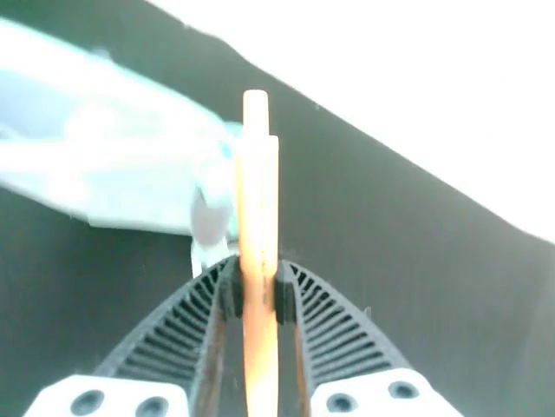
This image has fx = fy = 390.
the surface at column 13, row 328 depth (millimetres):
289
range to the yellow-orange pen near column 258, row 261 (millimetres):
130
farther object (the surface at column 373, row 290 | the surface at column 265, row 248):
surface at column 373, row 290
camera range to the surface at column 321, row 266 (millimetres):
359
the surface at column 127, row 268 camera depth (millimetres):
327
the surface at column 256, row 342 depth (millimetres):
139
